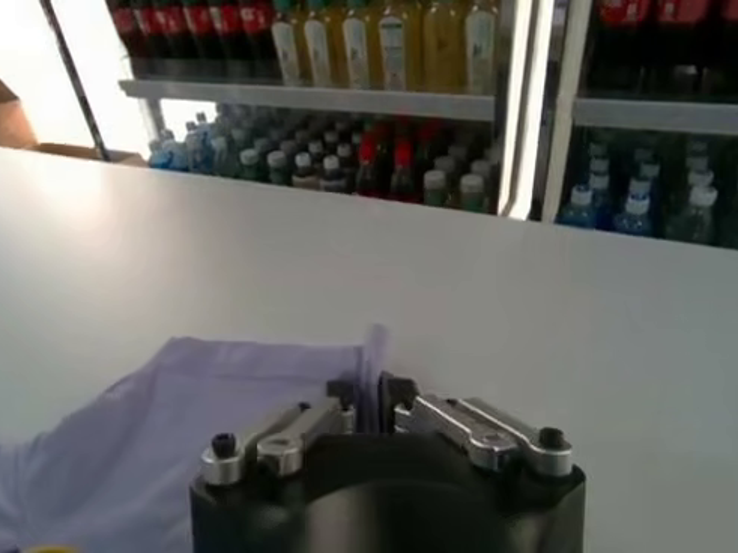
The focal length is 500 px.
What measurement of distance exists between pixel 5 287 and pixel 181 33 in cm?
86.4

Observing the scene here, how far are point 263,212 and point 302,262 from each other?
83 mm

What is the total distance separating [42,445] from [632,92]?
796 millimetres

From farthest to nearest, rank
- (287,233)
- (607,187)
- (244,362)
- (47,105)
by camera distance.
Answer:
(47,105) > (607,187) > (287,233) > (244,362)

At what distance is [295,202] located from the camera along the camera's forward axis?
1.282 ft

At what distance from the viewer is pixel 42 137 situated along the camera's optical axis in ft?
8.452

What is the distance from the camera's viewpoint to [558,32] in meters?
0.668

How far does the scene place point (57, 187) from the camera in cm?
46.3

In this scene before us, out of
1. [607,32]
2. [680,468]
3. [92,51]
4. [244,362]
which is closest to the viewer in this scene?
[680,468]

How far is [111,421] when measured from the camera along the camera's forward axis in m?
0.219

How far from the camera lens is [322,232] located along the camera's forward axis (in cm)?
34.8

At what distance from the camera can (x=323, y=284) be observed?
29.8 centimetres

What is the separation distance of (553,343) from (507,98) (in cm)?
50.4

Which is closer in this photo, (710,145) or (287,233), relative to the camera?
(287,233)

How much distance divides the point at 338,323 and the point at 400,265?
0.202 ft

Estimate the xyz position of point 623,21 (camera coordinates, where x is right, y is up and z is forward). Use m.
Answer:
(0.336, 0.336, 0.665)

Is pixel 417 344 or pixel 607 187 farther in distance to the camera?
pixel 607 187

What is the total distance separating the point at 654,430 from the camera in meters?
0.200

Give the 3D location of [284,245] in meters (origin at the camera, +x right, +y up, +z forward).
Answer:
(-0.058, 0.021, 0.339)

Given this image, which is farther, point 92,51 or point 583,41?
point 92,51

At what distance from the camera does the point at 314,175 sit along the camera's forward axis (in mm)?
1049

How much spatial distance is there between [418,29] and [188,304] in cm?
68.9

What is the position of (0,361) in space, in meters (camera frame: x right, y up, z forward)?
(-0.203, -0.047, 0.268)
